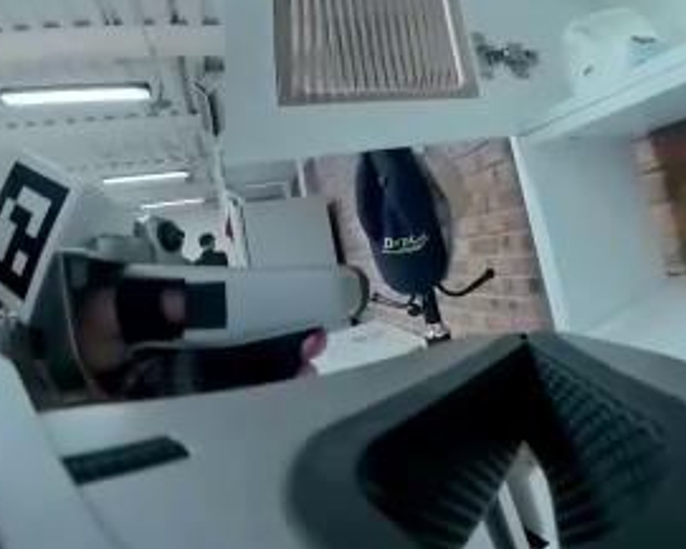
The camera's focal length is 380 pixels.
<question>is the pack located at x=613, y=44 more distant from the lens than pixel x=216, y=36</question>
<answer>no</answer>
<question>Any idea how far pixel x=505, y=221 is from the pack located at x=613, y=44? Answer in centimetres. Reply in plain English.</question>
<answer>I get 70.4 centimetres.</answer>
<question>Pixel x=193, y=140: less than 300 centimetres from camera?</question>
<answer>no</answer>
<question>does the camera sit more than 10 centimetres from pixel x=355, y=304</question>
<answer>yes</answer>
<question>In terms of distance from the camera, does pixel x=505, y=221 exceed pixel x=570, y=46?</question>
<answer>yes</answer>
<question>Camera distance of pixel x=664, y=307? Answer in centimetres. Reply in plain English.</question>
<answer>It's 36.0 centimetres away.</answer>
